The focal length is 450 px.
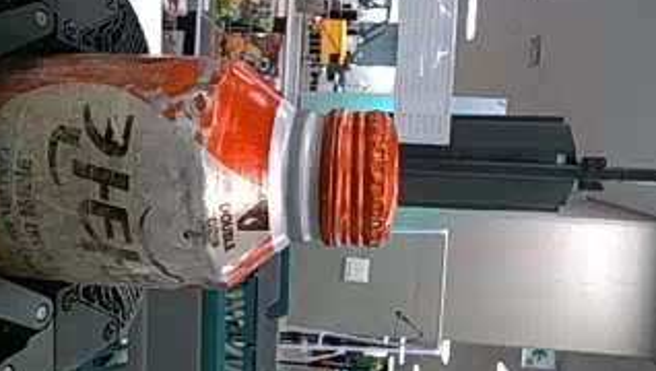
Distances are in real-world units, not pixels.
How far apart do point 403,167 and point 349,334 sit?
1236 mm

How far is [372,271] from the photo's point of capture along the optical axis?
2369 mm

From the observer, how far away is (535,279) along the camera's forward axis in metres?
2.32

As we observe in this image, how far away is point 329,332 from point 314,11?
5.485ft

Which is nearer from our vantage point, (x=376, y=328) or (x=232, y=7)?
(x=232, y=7)

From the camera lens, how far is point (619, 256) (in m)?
2.28

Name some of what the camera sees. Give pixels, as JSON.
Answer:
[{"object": "orange-capped bottle", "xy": [135, 176]}]

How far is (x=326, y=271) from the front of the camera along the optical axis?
2.39 metres

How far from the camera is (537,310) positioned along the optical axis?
2.34 m

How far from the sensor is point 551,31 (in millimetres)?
3827

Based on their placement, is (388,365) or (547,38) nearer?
(547,38)

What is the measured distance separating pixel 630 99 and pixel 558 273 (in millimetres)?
1240

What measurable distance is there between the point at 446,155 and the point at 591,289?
4.465ft

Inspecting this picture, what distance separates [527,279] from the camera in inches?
91.42

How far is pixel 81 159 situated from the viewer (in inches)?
4.46

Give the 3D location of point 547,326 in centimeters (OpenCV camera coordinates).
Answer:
(112.7, 72.5, 234.9)

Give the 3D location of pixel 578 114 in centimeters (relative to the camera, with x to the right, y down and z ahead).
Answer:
(184.7, -52.8, 330.8)

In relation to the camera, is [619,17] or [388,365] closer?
[619,17]
